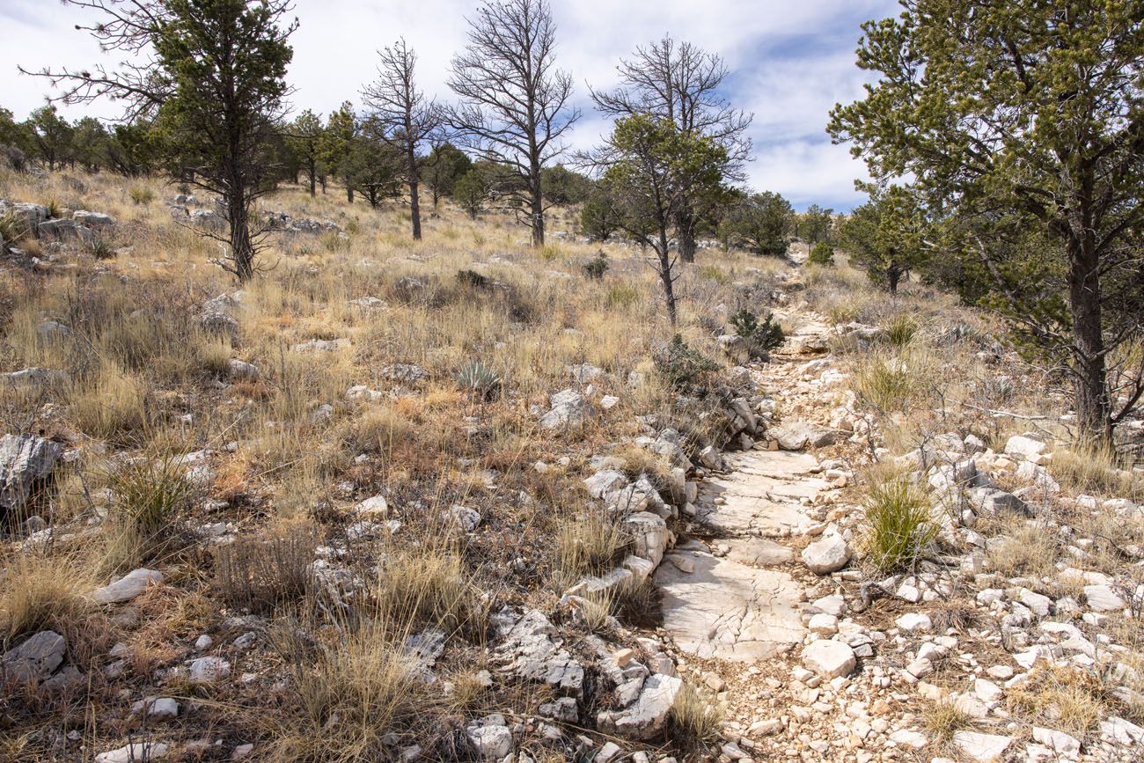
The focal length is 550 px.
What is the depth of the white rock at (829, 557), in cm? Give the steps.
Edge pixels: (805, 564), (848, 547)
True size ~ 32.2 cm
Size in the image = sqrt((848 - 805)**2 + (564 - 547)**2) = 46 px
Depth = focal length * true size / size in the image = 550 * 32.2 / 46 = 385.0 cm
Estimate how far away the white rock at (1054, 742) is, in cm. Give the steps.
Edge pixels: (1032, 731), (1079, 750)
True size ~ 19.9 cm
Size in the image = sqrt((1079 - 1032)**2 + (750 - 731)**2) = 51 px
Depth = focal length * true size / size in the image = 550 * 19.9 / 51 = 214.6 cm
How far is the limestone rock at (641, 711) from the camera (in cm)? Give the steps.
Edge pixels: (606, 731), (679, 678)
True size ~ 39.4 cm
Size in the image = sqrt((679 - 606)**2 + (731 - 678)**2) = 90 px
Depth = focal length * true size / size in the image = 550 * 39.4 / 90 = 240.8 cm
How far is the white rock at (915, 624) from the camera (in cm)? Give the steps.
Edge pixels: (895, 622), (932, 622)
True size ~ 20.4 cm
Size in the image = 932 - 895 = 37 px
Depth = focal length * true size / size in the image = 550 * 20.4 / 37 = 303.2 cm
